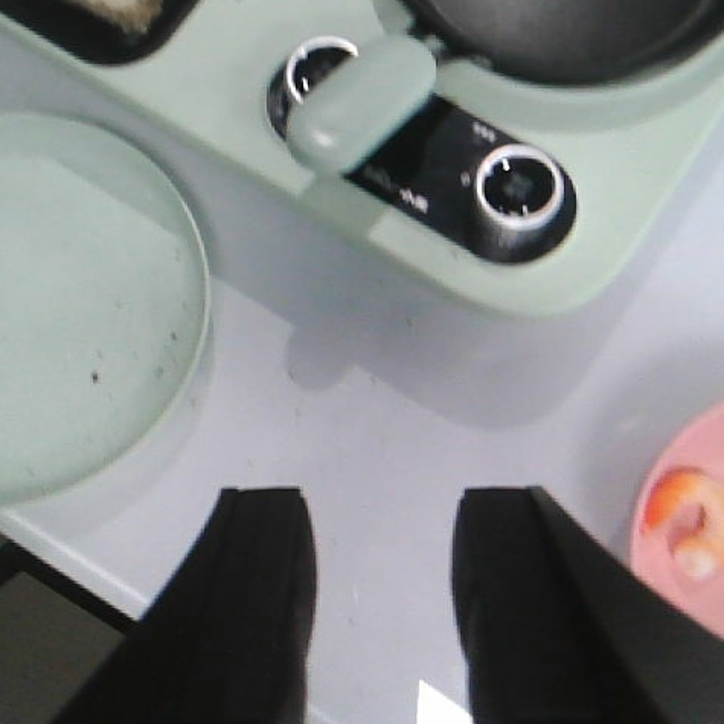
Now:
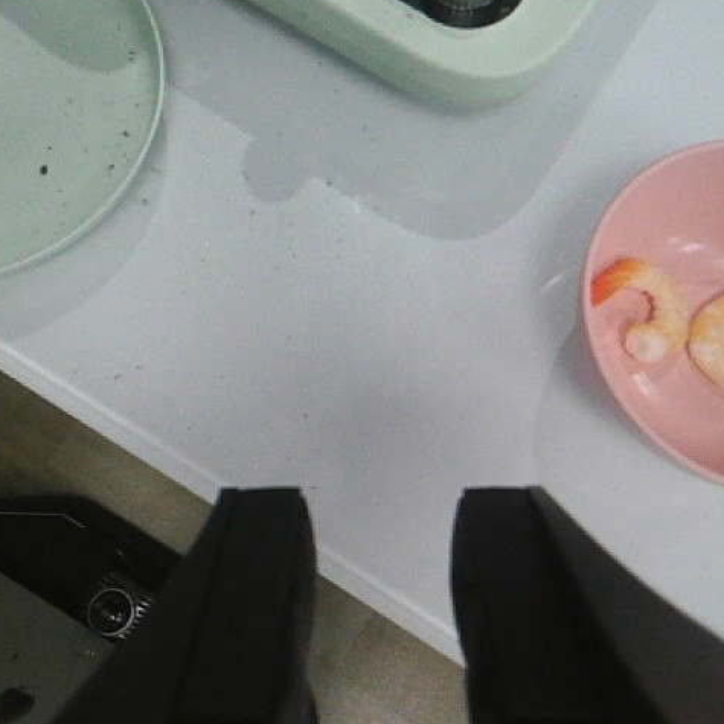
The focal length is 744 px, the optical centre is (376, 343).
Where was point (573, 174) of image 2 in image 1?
[620, 357]
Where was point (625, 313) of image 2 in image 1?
[675, 523]
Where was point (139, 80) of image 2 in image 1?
[185, 280]
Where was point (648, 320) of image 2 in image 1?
[698, 530]
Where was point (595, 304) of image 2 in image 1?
[643, 527]
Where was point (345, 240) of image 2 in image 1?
[389, 437]
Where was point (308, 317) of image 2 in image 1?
[355, 522]
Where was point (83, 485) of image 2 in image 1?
hidden
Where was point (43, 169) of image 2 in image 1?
[94, 376]
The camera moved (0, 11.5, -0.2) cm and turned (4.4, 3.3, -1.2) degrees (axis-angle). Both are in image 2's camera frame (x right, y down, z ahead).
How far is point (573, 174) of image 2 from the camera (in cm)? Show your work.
In image 1: (620, 357)
Lens distortion: small
Corrected for the turn = (620, 357) rotated by (-4.4, -3.3, 1.2) degrees = (573, 418)
Parallax in y = 418 − 174 = 244 px
Pixels from centre = 418 − 343 = 75 px
Depth = (focal length × move down − pixels from centre × move ahead) ÷ parallax = (744 × 11.5 − 75 × (-0.2)) ÷ 244 = (8556 − (-15)) ÷ 244 = 8571 ÷ 244 = 35.1 cm
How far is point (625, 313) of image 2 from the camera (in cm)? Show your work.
In image 1: (675, 523)
Lens distortion: small
Corrected for the turn = (675, 523) rotated by (-4.4, -3.3, 1.2) degrees = (628, 586)
Parallax in y = 586 − 313 = 273 px
Pixels from centre = 586 − 343 = 243 px
Depth = (focal length × move down − pixels from centre × move ahead) ÷ parallax = (744 × 11.5 − 243 × (-0.2)) ÷ 273 = (8556 − (-48.6)) ÷ 273 = 8604.6 ÷ 273 = 31.5 cm
